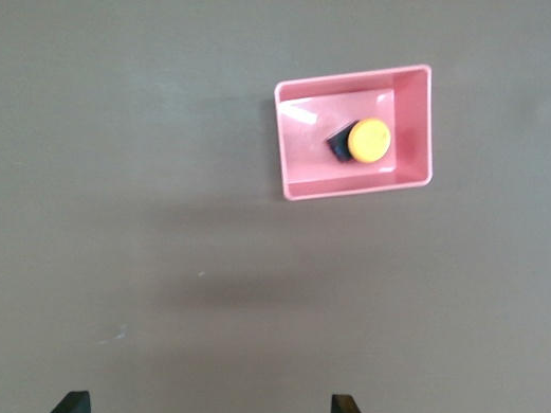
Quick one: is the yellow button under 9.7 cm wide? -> yes
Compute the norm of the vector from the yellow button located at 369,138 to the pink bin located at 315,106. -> It comes to 9 cm.
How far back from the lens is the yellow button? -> 37 cm or so.
